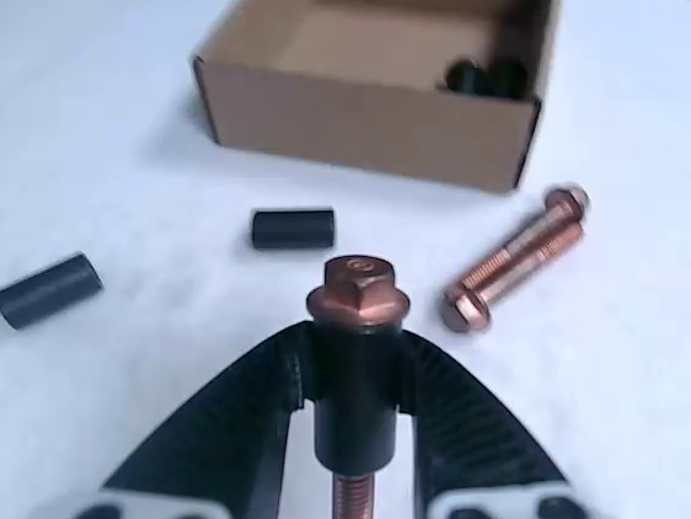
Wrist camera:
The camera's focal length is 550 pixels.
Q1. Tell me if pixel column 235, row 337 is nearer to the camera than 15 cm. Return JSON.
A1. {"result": false}

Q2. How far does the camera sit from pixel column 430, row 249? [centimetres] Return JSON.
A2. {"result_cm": 23.7}

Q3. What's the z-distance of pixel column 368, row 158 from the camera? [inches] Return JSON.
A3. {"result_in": 10.3}

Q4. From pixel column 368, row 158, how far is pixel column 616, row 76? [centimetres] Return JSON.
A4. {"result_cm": 15.7}

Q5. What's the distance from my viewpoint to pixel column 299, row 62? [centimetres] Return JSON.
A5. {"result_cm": 32.3}

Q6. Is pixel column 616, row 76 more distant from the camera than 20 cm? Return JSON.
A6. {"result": true}

